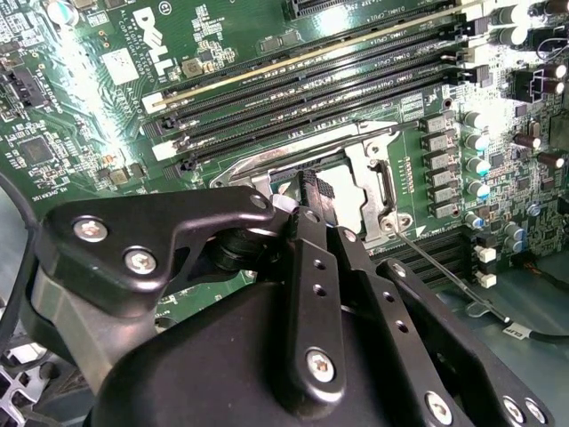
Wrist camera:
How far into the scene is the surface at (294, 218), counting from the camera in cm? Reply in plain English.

Looks like 12.6 centimeters.

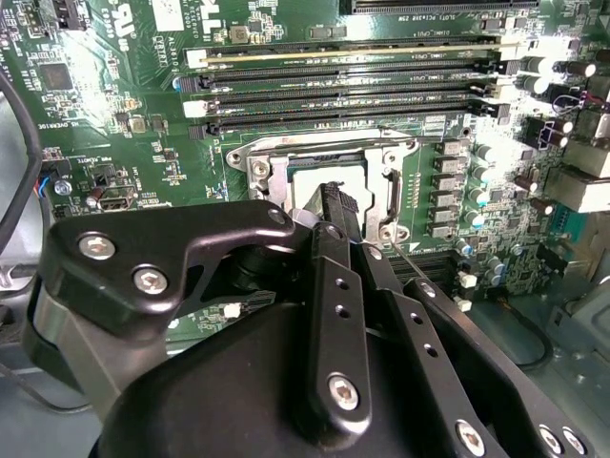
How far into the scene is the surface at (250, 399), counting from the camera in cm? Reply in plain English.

Looks like 6.5 centimeters.

